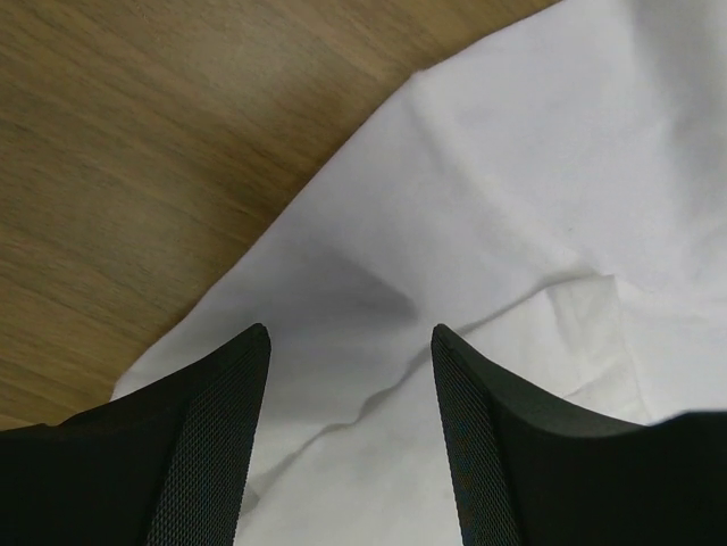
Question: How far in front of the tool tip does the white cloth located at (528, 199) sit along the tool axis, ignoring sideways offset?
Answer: Roughly 4.0 cm.

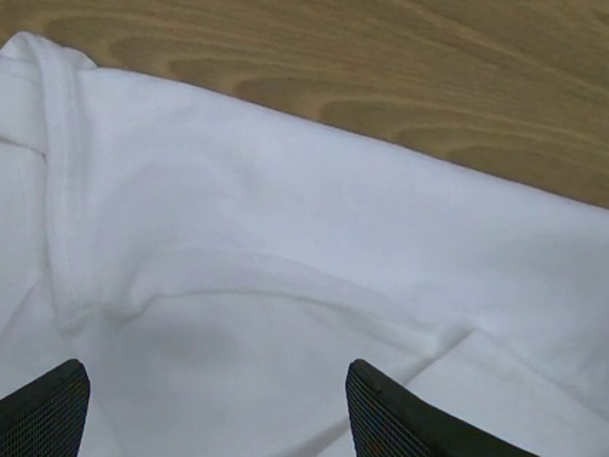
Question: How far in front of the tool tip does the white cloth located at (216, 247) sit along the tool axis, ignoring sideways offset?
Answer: Roughly 8.0 cm.

